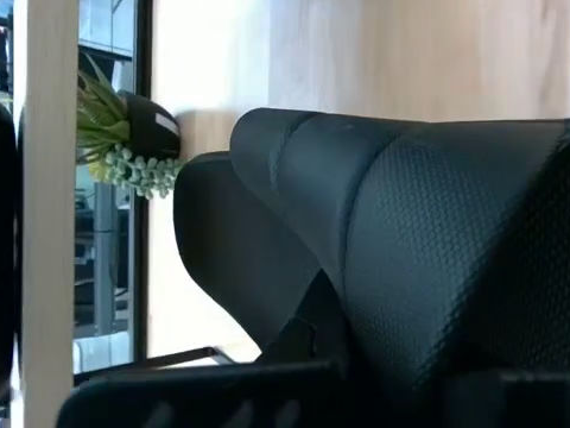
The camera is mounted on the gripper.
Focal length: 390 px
Measured in 3D, the distance from pixel x=51, y=356 to pixel x=546, y=233 is 13 centimetres.
Measured in 3D, the distance from pixel x=132, y=256 to pixel x=153, y=48 is 28 centimetres.
Measured in 3D, the distance from pixel x=530, y=26 to pixel x=157, y=202 is 46 centimetres.
The camera sees pixel x=530, y=26 at a depth of 13 centimetres.
The estimated depth of pixel x=546, y=233 from the camera is 7 centimetres.
In camera coordinates, pixel x=153, y=48 has a depth of 53 centimetres.
In this image, pixel x=132, y=256 is behind pixel x=175, y=252 by roughly 9 centimetres.
